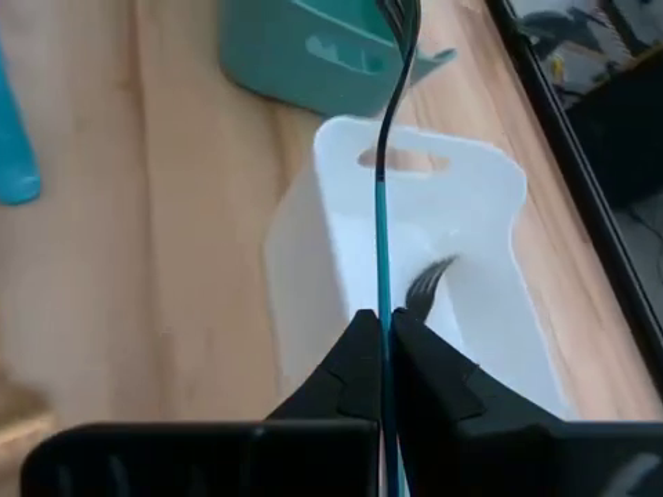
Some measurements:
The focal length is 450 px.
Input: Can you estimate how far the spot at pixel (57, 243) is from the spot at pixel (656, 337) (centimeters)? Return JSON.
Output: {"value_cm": 44.6}
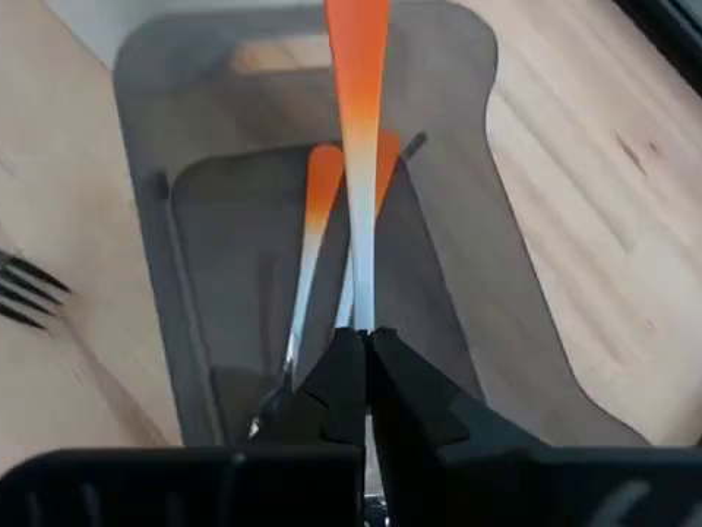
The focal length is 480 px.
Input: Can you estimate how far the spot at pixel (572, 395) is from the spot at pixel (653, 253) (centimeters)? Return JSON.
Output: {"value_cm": 10.7}
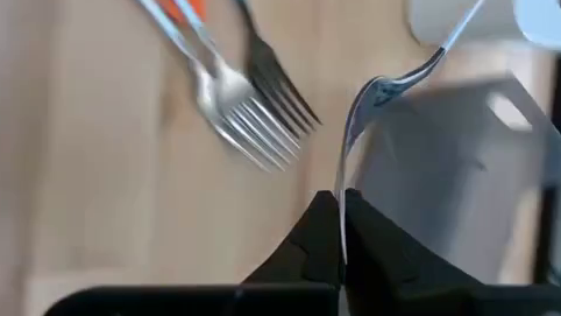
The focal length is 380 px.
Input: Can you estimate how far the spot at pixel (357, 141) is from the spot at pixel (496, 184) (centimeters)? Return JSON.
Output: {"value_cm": 12.5}
